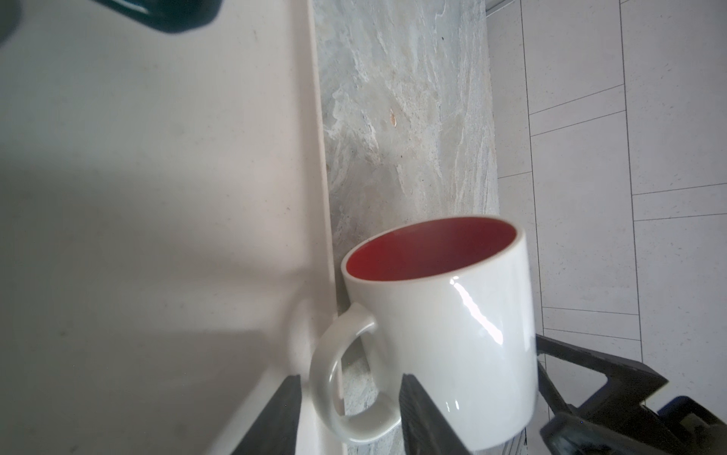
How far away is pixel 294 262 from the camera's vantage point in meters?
0.113

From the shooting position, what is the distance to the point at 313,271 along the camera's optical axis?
0.399 feet

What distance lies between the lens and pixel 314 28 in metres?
0.132

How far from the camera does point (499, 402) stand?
115 mm

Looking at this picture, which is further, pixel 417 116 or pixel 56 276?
pixel 417 116

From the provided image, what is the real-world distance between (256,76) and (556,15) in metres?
0.592

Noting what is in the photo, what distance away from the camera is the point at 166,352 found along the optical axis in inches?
3.07

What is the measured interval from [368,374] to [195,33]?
16.6 cm

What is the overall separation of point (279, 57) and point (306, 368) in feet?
0.428

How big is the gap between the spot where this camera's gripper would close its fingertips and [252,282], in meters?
0.052

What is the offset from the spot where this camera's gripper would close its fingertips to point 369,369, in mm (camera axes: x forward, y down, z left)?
(56, 22, -10)

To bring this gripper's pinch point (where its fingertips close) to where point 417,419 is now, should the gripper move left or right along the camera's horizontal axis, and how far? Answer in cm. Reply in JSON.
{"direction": "right", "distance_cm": 1.8}

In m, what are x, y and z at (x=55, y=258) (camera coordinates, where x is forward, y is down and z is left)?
(0.062, 0.004, 0.074)

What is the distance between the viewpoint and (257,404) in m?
0.098

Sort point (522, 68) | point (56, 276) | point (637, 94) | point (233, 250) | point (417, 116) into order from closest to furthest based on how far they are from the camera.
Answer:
point (56, 276) < point (233, 250) < point (417, 116) < point (637, 94) < point (522, 68)

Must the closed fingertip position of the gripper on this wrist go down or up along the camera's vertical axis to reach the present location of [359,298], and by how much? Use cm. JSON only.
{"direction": "up", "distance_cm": 2.5}

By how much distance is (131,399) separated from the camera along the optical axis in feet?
0.235

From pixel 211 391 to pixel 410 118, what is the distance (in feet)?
0.686

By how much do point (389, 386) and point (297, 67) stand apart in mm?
150

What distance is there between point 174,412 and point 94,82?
0.092 m

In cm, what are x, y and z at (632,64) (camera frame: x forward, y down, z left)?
(38.5, -24.7, -42.2)

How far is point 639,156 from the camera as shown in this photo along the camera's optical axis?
38.4cm

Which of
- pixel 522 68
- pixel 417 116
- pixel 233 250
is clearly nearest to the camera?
pixel 233 250

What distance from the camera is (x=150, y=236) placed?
3.01 inches

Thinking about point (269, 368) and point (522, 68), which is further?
point (522, 68)

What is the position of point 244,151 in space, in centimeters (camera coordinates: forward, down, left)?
(9.8, -3.1, 4.2)

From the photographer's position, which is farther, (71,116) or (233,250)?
(233,250)
